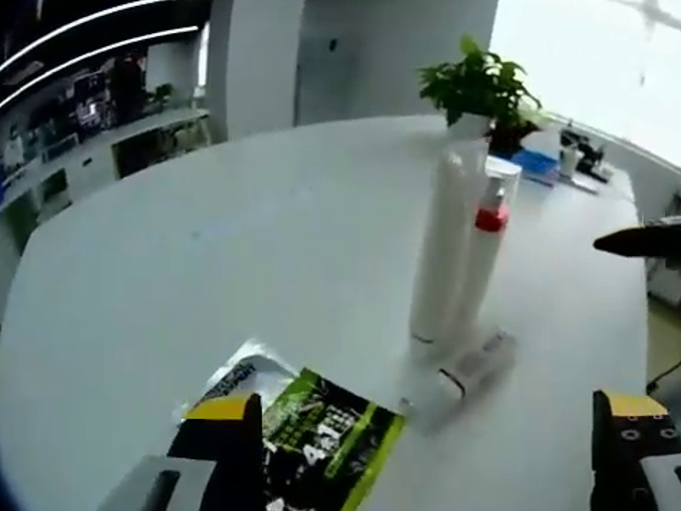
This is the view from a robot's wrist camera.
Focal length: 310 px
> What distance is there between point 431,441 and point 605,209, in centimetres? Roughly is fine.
Around 77 centimetres, point to point.
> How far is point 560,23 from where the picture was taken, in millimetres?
The depth is 1220 millimetres.
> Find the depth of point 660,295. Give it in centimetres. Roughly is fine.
112 centimetres from the camera.
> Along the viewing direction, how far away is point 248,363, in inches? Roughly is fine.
Roughly 10 inches.
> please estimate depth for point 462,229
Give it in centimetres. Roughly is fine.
The depth is 18 centimetres.
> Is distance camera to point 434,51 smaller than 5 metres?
yes
